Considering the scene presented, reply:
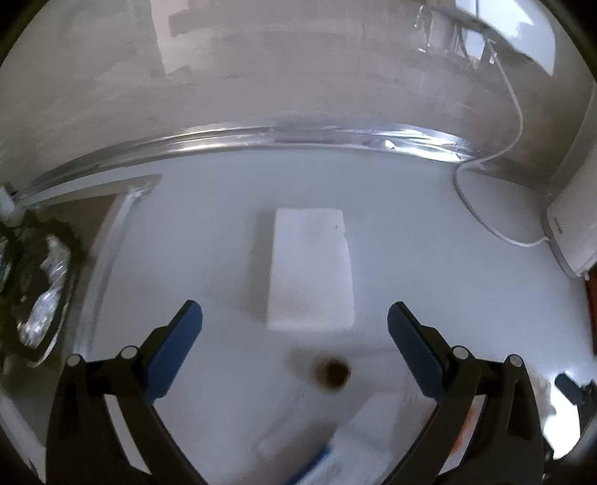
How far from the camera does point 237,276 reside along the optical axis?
19.1cm

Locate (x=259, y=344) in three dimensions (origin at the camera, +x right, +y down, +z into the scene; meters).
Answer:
(-0.026, 0.077, 0.160)

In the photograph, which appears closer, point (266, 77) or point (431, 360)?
point (431, 360)

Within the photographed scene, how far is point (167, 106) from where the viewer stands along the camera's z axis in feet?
0.78

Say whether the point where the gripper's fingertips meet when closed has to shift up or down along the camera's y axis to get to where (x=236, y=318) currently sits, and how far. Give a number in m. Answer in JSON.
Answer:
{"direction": "down", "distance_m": 0.025}

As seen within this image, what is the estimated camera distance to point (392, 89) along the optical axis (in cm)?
21.8

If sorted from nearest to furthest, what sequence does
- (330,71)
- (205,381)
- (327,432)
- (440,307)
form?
(327,432) → (205,381) → (440,307) → (330,71)

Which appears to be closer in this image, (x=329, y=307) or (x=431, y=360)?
(x=431, y=360)

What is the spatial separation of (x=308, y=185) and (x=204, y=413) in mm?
242

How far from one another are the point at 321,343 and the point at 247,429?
8.9cm

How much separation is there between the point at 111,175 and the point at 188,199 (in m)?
0.20

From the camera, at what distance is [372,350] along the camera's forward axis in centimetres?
15.5

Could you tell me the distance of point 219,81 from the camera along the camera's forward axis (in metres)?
0.22

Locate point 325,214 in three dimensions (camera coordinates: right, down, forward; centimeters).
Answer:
(2.7, -2.5, 20.5)

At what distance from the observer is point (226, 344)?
159 millimetres

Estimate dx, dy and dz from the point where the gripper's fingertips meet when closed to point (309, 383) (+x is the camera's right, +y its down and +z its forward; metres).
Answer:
(0.011, 0.067, 0.013)

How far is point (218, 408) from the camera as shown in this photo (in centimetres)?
13.1

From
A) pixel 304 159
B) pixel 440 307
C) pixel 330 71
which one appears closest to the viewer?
pixel 440 307

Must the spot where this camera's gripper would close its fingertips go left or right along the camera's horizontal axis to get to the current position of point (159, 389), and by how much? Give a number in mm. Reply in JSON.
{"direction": "left", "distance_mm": 48}

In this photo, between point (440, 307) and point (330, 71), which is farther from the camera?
point (330, 71)

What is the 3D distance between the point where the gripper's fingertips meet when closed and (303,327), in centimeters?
3.7

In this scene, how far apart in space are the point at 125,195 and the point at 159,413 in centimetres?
26.2

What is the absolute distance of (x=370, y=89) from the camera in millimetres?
223

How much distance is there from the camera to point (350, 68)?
0.663 ft

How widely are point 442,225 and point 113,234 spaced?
38.4cm

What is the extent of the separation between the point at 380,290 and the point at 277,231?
0.10 meters

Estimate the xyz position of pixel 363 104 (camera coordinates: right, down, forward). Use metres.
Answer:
(0.086, -0.174, 0.242)
